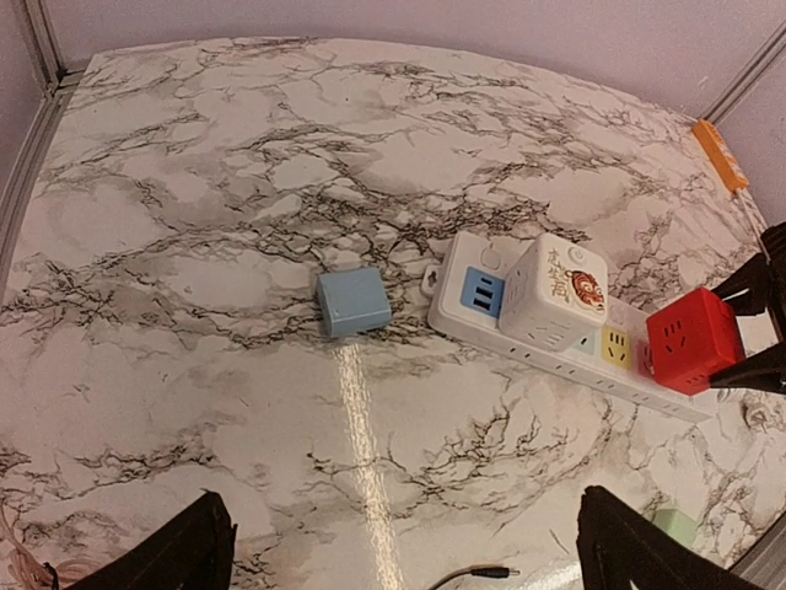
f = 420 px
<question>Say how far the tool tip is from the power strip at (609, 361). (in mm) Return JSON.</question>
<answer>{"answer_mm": 267}</answer>
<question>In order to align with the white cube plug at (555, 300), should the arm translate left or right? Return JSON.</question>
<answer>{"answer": "right"}</answer>
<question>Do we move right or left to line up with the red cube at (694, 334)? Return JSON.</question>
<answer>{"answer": "right"}</answer>
